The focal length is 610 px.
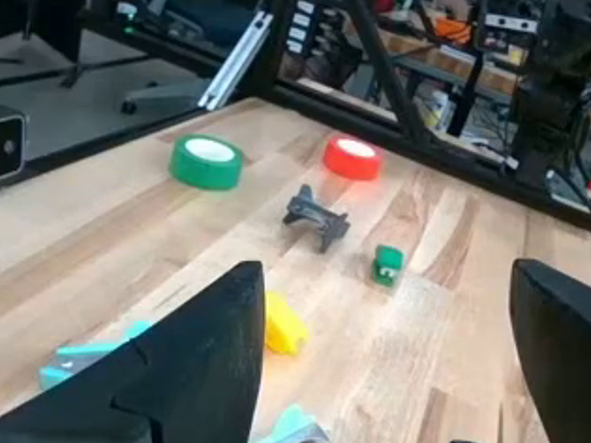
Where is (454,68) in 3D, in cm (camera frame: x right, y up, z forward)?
(45.3, 43.3, 168.5)

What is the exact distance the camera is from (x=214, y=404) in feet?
0.258

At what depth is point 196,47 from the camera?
0.843 meters

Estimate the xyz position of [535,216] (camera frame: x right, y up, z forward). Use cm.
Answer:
(27.9, 0.5, 69.0)

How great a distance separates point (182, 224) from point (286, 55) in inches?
15.88

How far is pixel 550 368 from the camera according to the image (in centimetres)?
9.9

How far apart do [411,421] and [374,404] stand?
0.022 metres

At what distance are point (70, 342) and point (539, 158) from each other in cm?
57.6

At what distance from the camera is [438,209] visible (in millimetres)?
631

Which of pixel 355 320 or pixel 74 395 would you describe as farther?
pixel 355 320

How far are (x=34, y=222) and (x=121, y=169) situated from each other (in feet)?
0.365

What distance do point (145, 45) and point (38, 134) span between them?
1.786m

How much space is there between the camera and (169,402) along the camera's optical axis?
65 millimetres

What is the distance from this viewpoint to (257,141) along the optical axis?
65.8 cm

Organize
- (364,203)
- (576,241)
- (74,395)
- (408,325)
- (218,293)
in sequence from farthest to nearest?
(576,241) > (364,203) > (408,325) > (218,293) > (74,395)

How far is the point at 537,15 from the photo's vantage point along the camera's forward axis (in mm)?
540

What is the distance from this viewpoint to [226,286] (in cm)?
9.8

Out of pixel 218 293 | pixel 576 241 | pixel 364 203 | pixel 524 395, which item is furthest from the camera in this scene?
pixel 576 241

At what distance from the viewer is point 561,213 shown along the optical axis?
704mm

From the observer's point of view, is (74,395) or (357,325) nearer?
(74,395)

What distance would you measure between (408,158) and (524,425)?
434 millimetres

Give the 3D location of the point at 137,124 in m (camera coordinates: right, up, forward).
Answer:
(-0.153, 0.096, 0.610)
